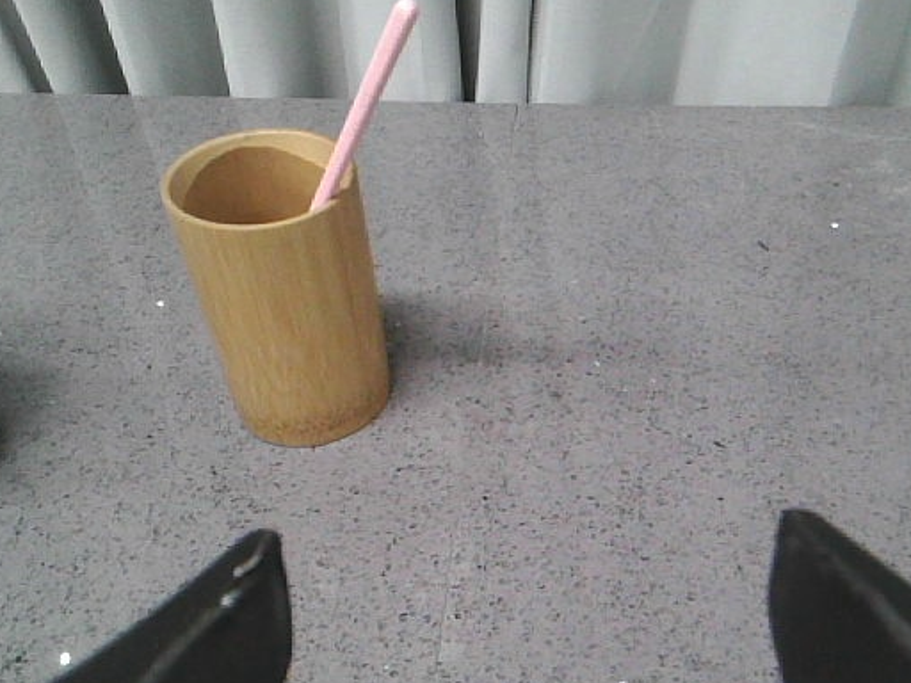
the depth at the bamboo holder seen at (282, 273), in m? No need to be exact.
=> about 0.35 m
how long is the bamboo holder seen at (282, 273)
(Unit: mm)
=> about 147 mm
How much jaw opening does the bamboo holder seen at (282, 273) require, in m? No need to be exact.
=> about 0.07 m
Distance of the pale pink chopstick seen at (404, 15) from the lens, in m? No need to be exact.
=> about 0.29 m
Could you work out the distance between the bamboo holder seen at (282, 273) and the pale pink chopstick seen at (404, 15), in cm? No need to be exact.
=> about 12 cm
